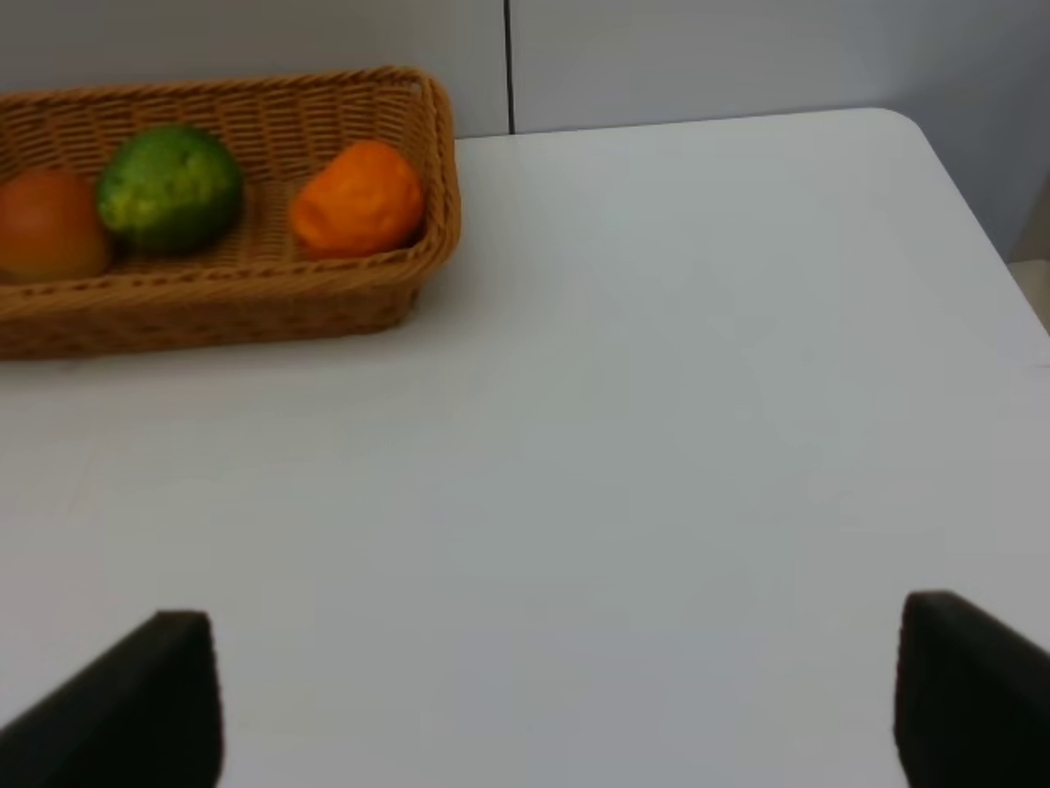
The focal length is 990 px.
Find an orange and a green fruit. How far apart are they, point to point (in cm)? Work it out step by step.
Orange: at (358, 209), depth ≈ 51.4 cm
Green fruit: at (169, 196), depth ≈ 55.2 cm
Offset across the image ≈ 11.1 cm
Depth offset = 55.2 − 51.4 = 3.8 cm
Distance = √(offset across the image² + depth offset²) = √(11.1² + 3.8²) = 11.7 cm
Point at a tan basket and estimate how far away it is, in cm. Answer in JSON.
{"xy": [246, 291], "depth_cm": 48.6}
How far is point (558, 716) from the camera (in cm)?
39.7
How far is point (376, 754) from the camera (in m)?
0.388
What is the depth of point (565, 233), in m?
0.620
